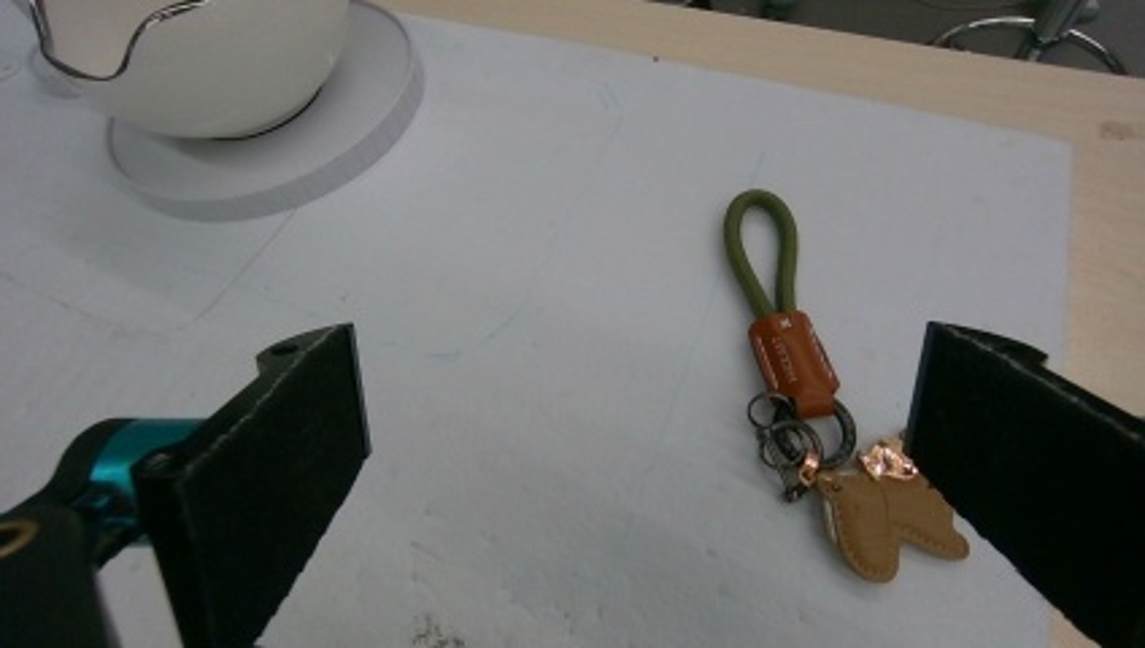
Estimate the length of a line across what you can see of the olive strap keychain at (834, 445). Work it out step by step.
True size: about 13.0 cm
Edges: (724, 240), (898, 563)
Apparent size = sqrt((898 - 724)^2 + (563 - 240)^2) = 367 px
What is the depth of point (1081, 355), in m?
0.23
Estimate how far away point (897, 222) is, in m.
0.25
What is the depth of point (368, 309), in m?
0.25
